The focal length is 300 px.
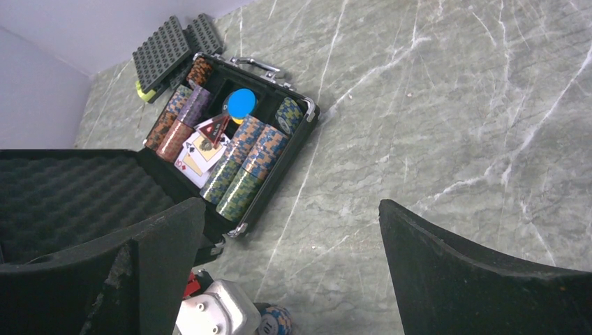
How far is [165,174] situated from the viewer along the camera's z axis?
489 mm

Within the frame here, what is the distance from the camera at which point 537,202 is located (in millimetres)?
275

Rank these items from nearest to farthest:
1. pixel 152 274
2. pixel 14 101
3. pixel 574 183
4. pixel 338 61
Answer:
pixel 152 274 < pixel 574 183 < pixel 338 61 < pixel 14 101

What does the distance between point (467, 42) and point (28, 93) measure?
962 millimetres

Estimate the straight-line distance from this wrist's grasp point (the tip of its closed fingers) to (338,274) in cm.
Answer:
22.8

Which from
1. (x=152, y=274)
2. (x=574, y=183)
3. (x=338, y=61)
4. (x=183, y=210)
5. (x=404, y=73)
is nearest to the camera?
(x=152, y=274)

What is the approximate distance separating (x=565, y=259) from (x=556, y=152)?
3.77 inches

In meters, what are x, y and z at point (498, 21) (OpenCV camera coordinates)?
(0.223, -0.163, 0.339)

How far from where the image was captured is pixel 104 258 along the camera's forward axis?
76 mm

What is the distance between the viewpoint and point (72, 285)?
2.56 inches

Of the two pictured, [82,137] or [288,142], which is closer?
[288,142]

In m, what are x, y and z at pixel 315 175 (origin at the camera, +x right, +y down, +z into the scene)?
(0.019, 0.012, 0.398)

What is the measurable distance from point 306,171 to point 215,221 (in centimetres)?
14.0

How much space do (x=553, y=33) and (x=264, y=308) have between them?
434 mm

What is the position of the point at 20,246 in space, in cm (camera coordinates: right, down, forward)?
(-27.8, 7.9, 29.7)

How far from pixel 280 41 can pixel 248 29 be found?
9.6 cm

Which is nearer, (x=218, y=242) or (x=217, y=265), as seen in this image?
(x=218, y=242)

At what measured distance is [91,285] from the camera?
0.232ft

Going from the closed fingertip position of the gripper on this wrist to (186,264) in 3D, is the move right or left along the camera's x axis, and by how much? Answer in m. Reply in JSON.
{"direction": "left", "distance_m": 0.042}

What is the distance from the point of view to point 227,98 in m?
0.511

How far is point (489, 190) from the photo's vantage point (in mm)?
296

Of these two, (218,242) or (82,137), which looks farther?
(82,137)

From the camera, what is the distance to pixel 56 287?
6.1 cm

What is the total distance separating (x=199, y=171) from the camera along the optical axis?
1.550 feet

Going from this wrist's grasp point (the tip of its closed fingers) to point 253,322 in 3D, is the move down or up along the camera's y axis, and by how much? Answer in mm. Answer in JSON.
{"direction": "down", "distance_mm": 93}

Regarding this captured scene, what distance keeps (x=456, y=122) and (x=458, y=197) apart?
0.084 metres

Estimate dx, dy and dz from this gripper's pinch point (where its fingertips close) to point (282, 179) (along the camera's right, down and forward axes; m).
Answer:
(-0.020, -0.001, 0.263)
